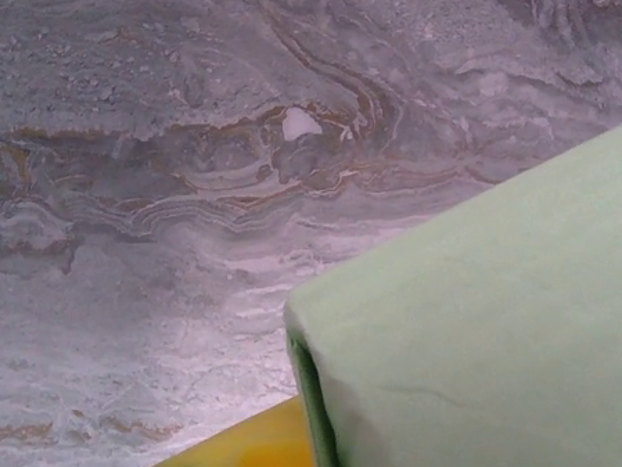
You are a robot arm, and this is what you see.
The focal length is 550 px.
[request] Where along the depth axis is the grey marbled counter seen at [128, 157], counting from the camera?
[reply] about 27.3cm
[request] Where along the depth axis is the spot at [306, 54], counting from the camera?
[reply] about 30.4cm
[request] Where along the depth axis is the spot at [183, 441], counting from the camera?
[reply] about 26.6cm
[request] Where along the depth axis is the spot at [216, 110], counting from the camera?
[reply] about 28.7cm
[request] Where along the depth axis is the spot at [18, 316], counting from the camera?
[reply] about 25.4cm
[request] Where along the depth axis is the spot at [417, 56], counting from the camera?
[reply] about 32.3cm
